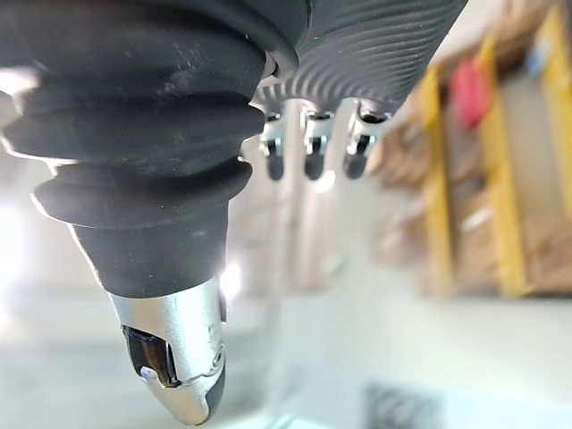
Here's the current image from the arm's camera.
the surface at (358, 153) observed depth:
172 mm
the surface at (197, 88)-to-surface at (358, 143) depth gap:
110 mm
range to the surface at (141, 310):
85 mm
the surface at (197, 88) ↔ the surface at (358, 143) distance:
130 mm
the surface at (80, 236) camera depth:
70 mm
